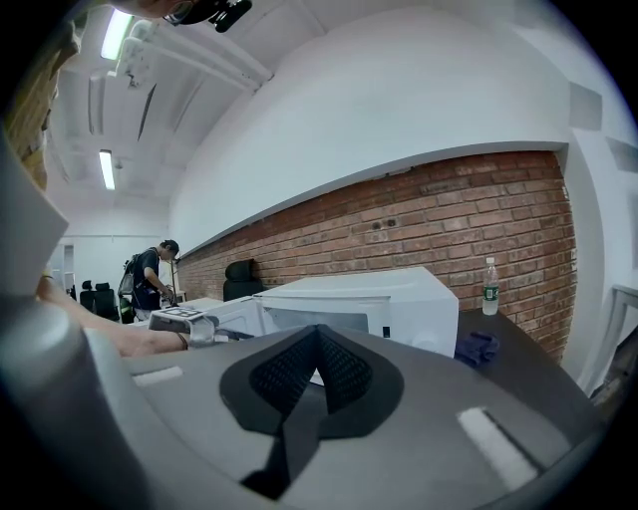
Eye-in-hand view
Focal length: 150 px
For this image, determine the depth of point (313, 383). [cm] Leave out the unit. 29.9
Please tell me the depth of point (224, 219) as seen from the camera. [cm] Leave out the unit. 118.5
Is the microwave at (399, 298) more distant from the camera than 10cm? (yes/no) yes
